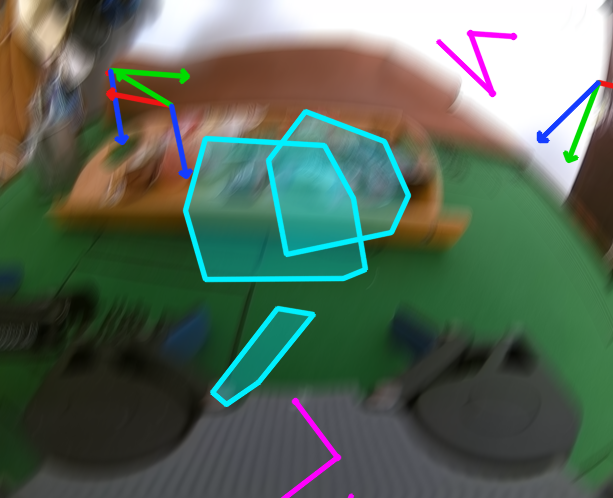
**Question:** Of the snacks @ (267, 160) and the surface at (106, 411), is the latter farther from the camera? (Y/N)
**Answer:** N

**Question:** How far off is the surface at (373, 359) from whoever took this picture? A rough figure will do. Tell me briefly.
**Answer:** The surface at (373, 359) sits 14 centimetres from the camera.

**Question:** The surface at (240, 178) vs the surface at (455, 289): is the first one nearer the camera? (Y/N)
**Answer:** N

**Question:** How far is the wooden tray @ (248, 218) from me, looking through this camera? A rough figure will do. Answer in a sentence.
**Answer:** From the viewpoint of this photo, the wooden tray @ (248, 218) is 20 centimetres away.

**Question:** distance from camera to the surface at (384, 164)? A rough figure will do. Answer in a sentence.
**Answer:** By my estimate, the surface at (384, 164) is 24 centimetres from the camera.

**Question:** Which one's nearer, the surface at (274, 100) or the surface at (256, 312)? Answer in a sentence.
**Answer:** Between the surface at (274, 100) and the surface at (256, 312), the lens is nearest to the surface at (256, 312).

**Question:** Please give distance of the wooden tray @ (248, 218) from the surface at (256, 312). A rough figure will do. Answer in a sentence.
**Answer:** The direct distance between the wooden tray @ (248, 218) and the surface at (256, 312) works out to 7 centimetres.

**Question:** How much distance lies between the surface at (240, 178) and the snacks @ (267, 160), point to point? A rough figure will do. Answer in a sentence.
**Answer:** The direct distance between the surface at (240, 178) and the snacks @ (267, 160) works out to 4 centimetres.

